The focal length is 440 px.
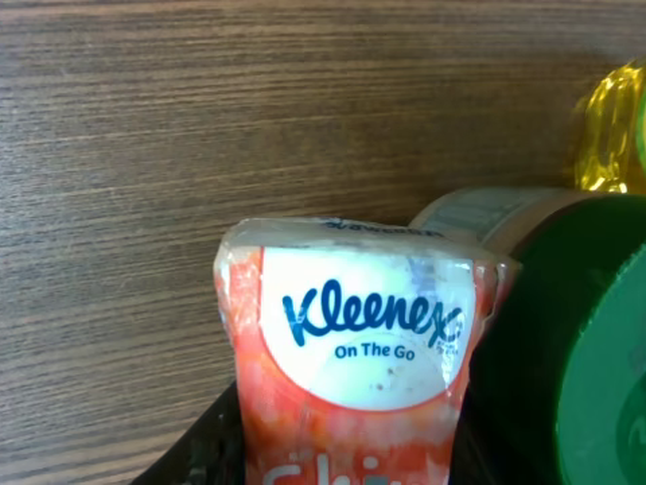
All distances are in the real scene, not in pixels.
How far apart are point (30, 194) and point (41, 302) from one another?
3.1cm

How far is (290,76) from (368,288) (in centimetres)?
8.9

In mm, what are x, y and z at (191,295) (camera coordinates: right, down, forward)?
(-41, 17, 138)

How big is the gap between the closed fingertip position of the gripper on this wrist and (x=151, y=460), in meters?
0.085

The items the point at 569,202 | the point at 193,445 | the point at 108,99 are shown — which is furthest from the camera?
the point at 108,99

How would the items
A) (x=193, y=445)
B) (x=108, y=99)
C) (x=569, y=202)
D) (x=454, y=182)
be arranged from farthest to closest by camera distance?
(x=454, y=182) > (x=108, y=99) > (x=569, y=202) > (x=193, y=445)

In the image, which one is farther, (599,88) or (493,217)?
(599,88)

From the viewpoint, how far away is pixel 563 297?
75 mm

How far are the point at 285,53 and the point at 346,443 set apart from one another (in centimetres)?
11.1

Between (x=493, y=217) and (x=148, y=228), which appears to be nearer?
(x=493, y=217)

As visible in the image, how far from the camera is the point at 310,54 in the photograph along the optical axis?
5.29 inches

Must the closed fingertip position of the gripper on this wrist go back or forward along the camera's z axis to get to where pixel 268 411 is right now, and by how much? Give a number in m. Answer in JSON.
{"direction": "back", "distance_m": 0.024}

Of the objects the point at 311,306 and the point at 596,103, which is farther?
the point at 596,103

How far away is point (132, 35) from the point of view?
0.125m

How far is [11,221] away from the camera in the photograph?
12.6 cm

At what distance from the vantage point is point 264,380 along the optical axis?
7.1 centimetres

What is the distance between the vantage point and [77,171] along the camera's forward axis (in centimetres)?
12.7

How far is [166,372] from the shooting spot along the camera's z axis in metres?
0.140

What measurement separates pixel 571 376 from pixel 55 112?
0.460 ft

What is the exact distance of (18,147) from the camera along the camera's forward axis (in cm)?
12.4

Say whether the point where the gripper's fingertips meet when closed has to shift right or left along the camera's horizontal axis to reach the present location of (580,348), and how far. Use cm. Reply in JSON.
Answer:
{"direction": "right", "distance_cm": 3.8}

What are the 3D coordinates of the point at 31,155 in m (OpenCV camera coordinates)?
(-0.080, -0.024, 0.125)

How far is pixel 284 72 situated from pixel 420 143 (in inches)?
1.95

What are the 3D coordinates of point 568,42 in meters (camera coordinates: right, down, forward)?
(0.088, -0.072, 0.150)

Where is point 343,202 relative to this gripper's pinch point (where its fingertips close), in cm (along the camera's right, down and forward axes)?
(0.2, -4.7, 4.8)

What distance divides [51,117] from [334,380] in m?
0.110

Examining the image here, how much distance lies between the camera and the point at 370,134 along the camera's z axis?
0.142 meters
